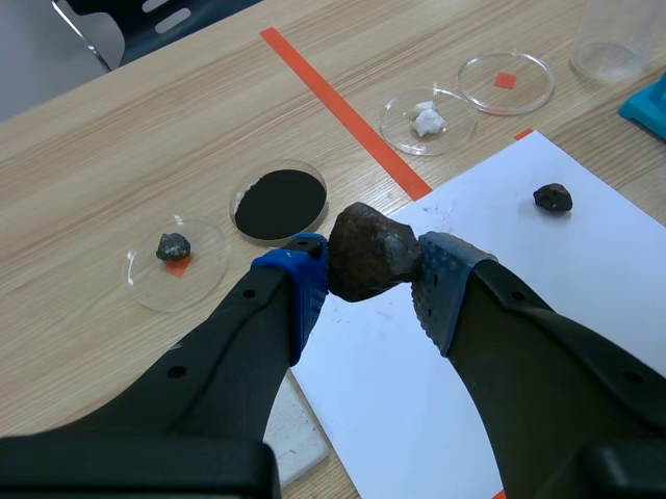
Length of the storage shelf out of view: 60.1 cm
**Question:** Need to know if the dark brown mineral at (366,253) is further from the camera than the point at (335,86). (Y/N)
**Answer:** N

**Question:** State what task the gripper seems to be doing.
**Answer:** Picking up and sorting rock samples

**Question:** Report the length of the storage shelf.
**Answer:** The storage shelf is 60.1 cm long.

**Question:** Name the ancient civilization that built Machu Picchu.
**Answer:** The Inca

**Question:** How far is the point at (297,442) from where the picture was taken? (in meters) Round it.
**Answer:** 0.25

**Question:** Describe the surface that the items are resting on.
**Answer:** The items are on a light wood-grain tabletop.

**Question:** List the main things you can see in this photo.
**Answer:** There are dark and white rock pieces, clear round dishes, a dish of black material, a white sheet, red tape, a clear cup, a teal object and part of a dark chair.

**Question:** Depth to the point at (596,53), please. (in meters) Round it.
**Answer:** 0.38

